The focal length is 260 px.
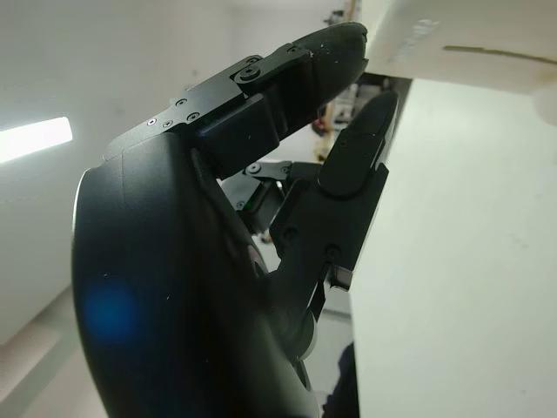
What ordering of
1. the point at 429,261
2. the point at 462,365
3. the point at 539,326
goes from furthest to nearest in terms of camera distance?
the point at 429,261
the point at 462,365
the point at 539,326

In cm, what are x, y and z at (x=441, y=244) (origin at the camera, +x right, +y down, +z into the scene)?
(23.2, 5.8, 35.3)

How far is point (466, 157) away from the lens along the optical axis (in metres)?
0.318

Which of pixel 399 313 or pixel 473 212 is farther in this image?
pixel 399 313

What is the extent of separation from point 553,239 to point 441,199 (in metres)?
0.179

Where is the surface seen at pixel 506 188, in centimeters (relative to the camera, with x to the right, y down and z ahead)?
(22.6, -1.3, 24.7)

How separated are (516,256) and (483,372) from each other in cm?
12.0

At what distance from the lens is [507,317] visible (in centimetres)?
22.7

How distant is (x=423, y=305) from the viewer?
0.381 m

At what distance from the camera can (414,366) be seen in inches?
15.01

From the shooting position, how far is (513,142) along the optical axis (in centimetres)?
24.4

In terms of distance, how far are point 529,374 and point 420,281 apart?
206 millimetres

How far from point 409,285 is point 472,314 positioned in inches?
6.50

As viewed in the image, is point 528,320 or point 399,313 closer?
point 528,320

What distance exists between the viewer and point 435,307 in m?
0.346

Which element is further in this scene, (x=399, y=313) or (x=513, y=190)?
(x=399, y=313)

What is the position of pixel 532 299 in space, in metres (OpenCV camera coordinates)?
(0.213, 0.079, 0.205)

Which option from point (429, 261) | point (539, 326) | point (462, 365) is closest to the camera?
point (539, 326)

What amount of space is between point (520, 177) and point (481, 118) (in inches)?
4.00

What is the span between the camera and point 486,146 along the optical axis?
0.926 ft

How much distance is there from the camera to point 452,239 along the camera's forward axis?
0.327m

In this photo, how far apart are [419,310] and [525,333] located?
19.3 cm

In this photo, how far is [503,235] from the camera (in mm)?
244
